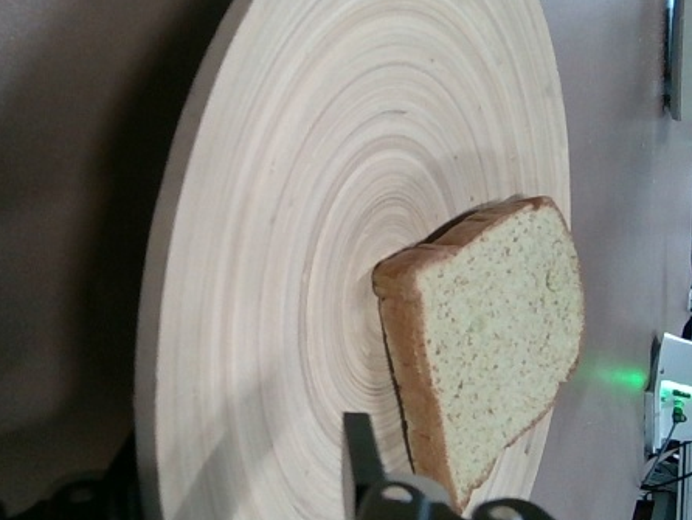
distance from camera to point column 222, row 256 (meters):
0.148
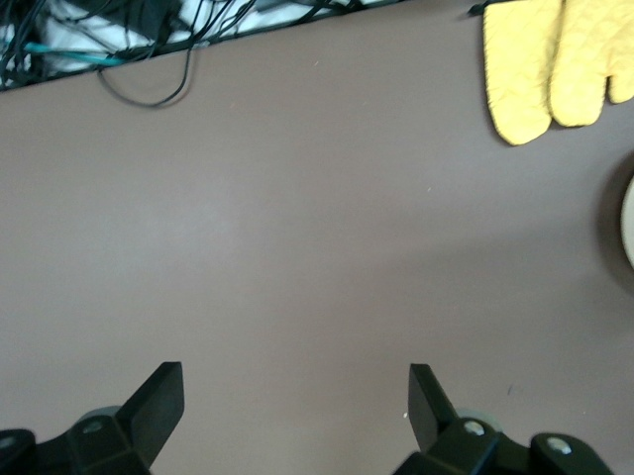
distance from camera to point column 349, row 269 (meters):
0.653
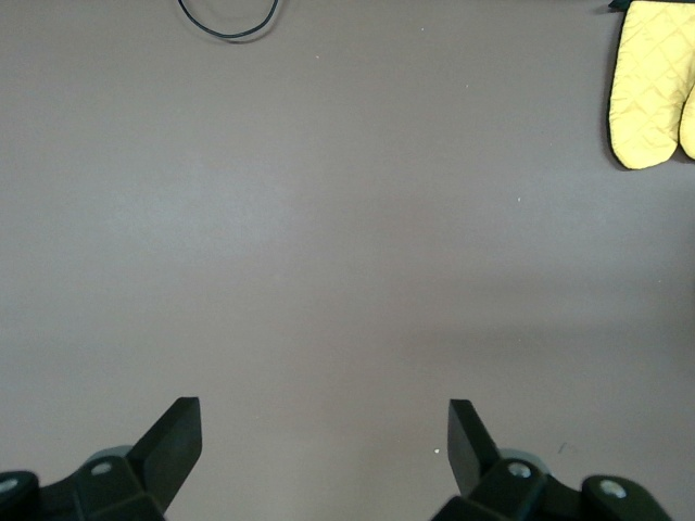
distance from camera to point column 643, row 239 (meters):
0.612
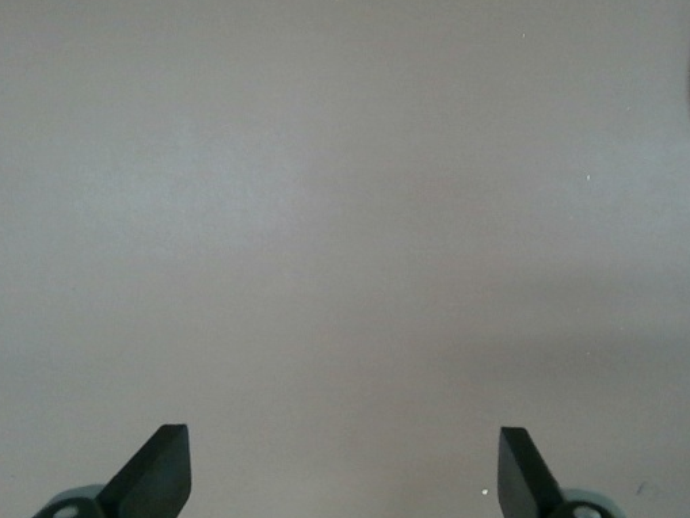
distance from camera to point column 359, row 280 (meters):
0.621
